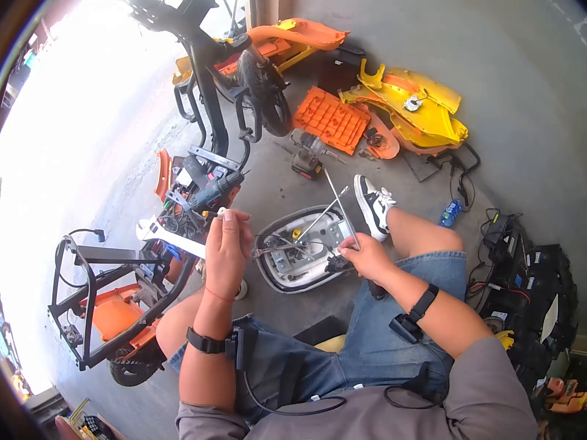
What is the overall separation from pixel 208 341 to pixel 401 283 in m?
0.339

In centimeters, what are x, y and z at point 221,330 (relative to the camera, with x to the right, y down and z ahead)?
(-10.7, 15.8, 28.9)

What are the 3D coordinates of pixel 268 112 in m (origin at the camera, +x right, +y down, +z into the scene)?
(-0.093, -0.369, 0.712)

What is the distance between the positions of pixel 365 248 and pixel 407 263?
0.120 metres

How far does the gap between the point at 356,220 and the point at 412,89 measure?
670 mm

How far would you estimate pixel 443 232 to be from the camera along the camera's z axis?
0.428 m

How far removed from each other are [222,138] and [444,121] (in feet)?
2.842

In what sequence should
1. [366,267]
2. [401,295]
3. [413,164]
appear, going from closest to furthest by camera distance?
1. [401,295]
2. [366,267]
3. [413,164]

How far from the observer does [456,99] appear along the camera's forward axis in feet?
2.185

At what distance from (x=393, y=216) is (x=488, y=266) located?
818 mm

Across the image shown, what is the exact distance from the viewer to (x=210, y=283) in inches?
11.70

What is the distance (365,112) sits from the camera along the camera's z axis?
99.3 cm

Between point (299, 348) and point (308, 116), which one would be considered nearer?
point (299, 348)

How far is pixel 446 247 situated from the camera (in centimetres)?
38.4

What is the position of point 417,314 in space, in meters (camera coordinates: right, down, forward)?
(0.218, 0.171, 0.335)

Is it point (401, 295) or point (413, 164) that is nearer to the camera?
point (401, 295)

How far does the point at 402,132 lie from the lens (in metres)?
0.760

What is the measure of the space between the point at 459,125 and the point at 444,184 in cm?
36.2

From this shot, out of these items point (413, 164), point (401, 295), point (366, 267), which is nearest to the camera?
point (401, 295)

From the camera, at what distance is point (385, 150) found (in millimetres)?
949

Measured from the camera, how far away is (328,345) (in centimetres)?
53.9

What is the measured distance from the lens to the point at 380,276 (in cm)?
39.3
